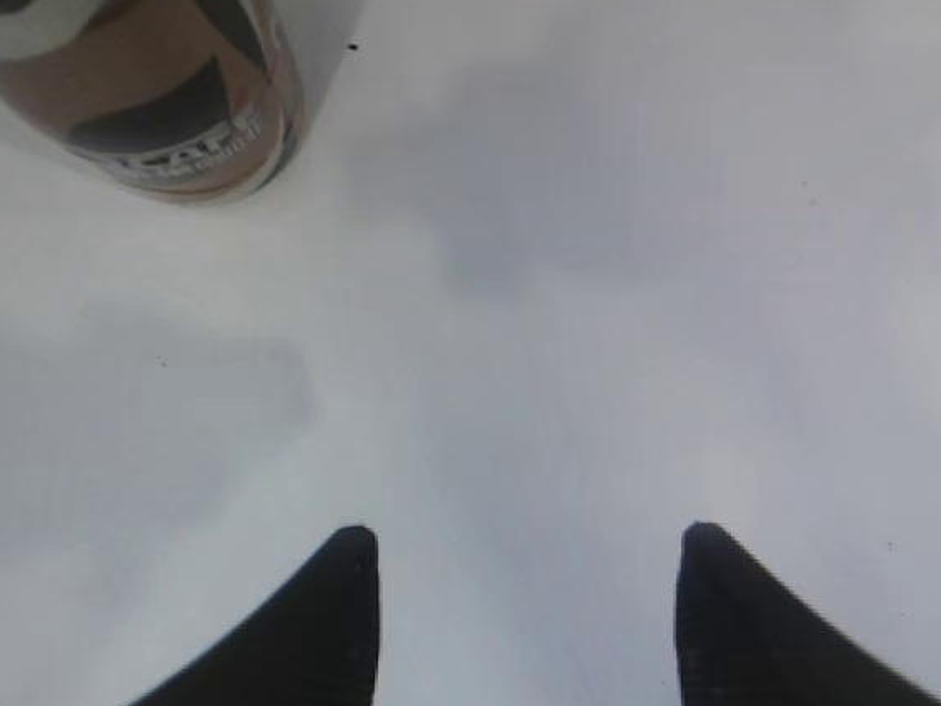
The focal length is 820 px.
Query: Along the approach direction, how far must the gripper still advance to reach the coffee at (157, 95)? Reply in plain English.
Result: Moving straight along its axis, the tool tip reaches the level of the coffee at (157, 95) after 5 cm.
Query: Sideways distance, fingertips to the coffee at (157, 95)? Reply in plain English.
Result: The lateral shift required before the jaws line up with the coffee at (157, 95) is 7 cm to the left.
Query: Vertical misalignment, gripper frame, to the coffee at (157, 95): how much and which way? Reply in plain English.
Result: In the end effector frame, the vertical misalignment between the approach axis and the coffee at (157, 95) is 7 cm up.
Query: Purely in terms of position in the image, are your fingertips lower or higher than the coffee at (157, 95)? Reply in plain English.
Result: The fingertips are lower in the image.
